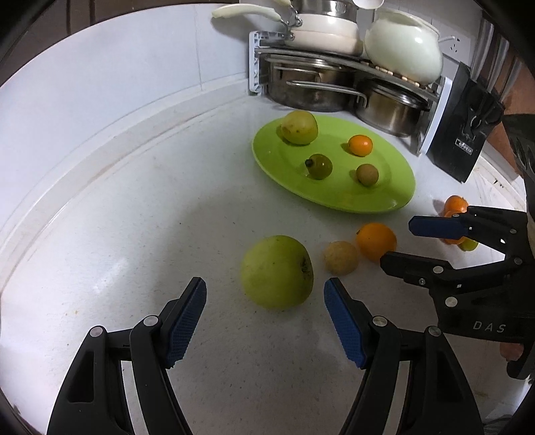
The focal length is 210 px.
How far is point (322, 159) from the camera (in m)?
0.208
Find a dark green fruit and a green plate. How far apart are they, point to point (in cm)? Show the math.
Dark green fruit: pixel (319, 166), depth ≈ 20.7 cm
Green plate: pixel (395, 187), depth ≈ 20.9 cm
Gap across the image ≈ 10.0 cm
Depth gap = 20.9 - 20.7 = 0.2 cm
Straight-line distance = √(gap across the image² + depth gap²) = √(10.0² + 0.2²) = 10.0 cm
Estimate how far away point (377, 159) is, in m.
0.255
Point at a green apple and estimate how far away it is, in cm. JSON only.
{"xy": [277, 271], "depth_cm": 11.3}
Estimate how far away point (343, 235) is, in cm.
18.3
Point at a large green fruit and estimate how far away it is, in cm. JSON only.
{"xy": [298, 127], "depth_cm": 23.6}
